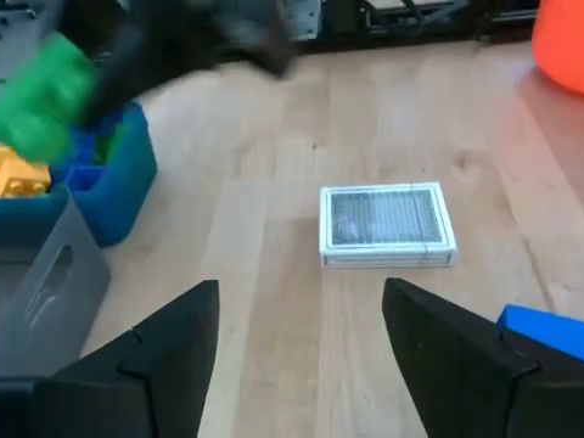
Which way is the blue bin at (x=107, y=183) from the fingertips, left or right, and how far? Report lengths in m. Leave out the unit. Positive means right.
-0.128
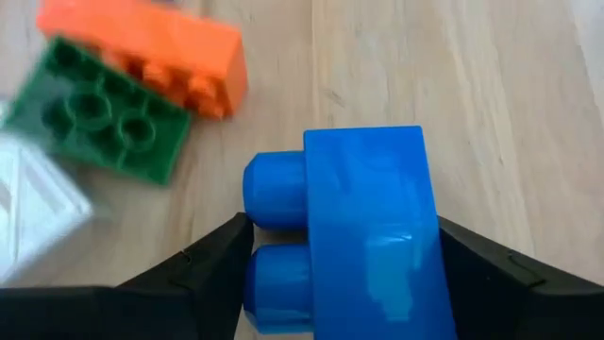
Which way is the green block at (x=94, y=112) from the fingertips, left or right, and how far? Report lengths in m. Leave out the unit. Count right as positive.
-0.076
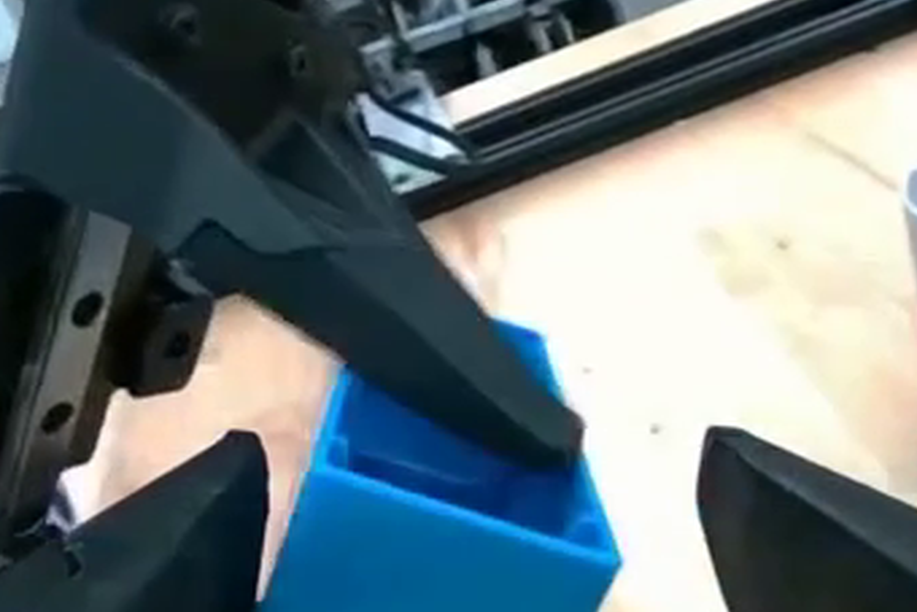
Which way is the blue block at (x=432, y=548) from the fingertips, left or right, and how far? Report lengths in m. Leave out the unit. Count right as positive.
-0.007
